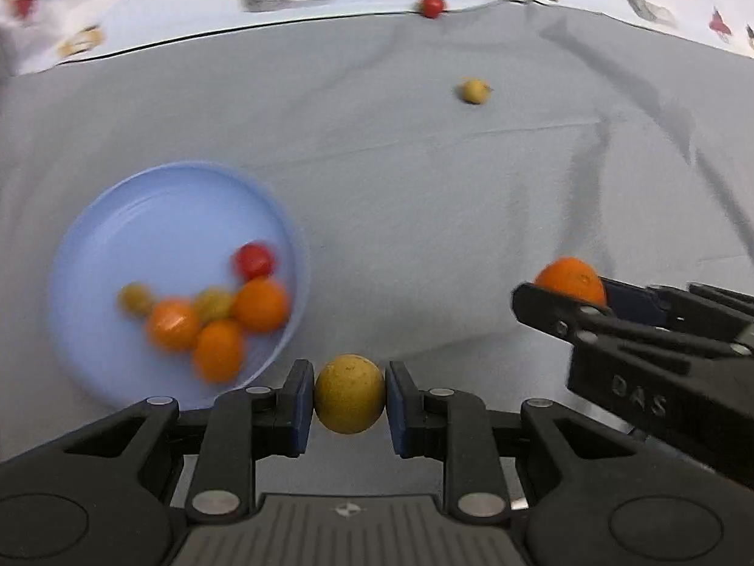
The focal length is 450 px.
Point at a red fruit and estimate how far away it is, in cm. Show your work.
Pixel: (254, 259)
Opposite edges: (234, 264), (274, 256)
Span in pixels = sqrt((274 - 234)**2 + (264 - 256)**2) = 41 px
Real span ~ 2.9 cm
Depth = focal length * real span / span in pixels = 450 * 2.9 / 41 = 31.8 cm
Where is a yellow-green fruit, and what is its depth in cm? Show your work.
Pixel: (349, 388)
Opposite edges: (349, 354), (349, 433)
Span in pixels = 433 - 354 = 79 px
Real span ~ 2.5 cm
Depth = focal length * real span / span in pixels = 450 * 2.5 / 79 = 14.2 cm
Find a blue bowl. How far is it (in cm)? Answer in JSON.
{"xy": [170, 227], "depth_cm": 33.6}
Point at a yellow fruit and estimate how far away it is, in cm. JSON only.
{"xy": [474, 89], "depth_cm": 41.3}
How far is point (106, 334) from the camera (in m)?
0.294
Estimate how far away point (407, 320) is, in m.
0.324
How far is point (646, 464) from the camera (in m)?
0.059
